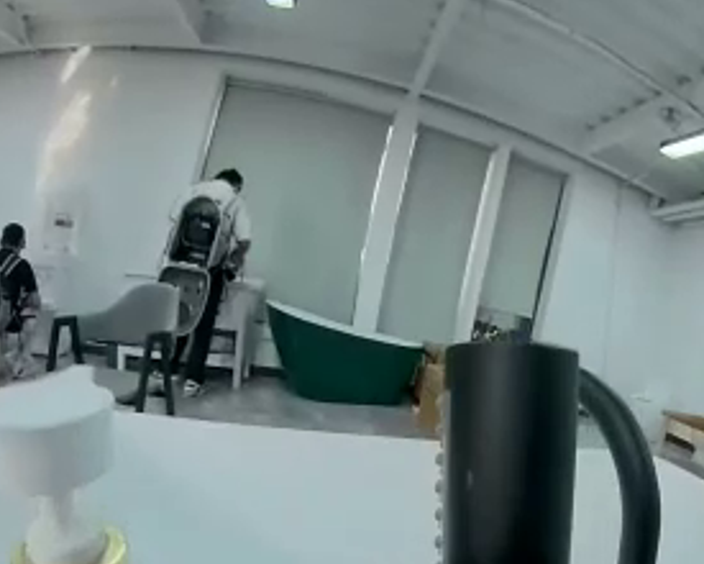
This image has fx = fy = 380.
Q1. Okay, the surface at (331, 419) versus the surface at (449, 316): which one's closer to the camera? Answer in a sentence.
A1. Of the surface at (449, 316) and the surface at (331, 419), the one nearer the lens is the surface at (331, 419).

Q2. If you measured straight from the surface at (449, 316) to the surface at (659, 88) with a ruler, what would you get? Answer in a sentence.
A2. The direct distance between the surface at (449, 316) and the surface at (659, 88) works out to 8 feet.

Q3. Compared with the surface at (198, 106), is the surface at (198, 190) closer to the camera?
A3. Yes.

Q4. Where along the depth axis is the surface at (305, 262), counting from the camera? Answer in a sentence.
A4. The surface at (305, 262) lies at roughly 12 feet from the camera.

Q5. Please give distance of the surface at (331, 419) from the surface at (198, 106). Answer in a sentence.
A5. The direct distance between the surface at (331, 419) and the surface at (198, 106) works out to 10 feet.

